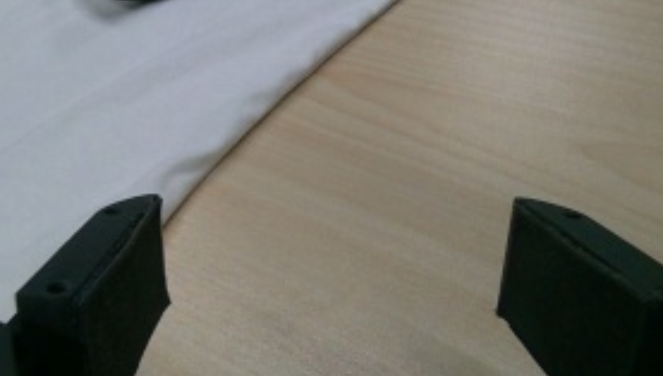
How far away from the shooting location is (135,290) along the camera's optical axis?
3.17 inches

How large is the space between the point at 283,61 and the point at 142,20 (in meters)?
0.077

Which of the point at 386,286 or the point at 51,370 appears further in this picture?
the point at 386,286

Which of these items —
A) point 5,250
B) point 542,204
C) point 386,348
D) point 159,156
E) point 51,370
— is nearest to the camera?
point 51,370

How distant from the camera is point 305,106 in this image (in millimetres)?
188

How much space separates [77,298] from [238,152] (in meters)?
0.116

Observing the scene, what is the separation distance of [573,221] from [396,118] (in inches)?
3.96

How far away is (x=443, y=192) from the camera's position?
0.161 metres

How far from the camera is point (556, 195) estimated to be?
158mm

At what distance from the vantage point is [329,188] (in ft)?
0.537

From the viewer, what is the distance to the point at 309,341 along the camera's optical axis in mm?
132

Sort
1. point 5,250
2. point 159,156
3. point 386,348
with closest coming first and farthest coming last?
point 386,348
point 5,250
point 159,156

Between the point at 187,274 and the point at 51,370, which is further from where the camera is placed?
the point at 187,274

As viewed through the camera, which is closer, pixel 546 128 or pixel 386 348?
pixel 386 348

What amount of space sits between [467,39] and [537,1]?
0.039 metres

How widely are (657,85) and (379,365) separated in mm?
138

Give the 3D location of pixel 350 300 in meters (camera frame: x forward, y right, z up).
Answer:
(0.139, 0.005, -0.030)

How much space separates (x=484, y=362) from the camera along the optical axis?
12.7cm

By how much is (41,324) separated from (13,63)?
0.646 ft

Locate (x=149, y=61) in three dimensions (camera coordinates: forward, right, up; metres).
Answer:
(0.207, -0.075, 0.052)

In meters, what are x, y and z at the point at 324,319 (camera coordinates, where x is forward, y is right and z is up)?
(0.135, -0.002, -0.034)

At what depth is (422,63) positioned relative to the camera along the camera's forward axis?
20.0 cm

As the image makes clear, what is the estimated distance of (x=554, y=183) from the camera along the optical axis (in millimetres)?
161
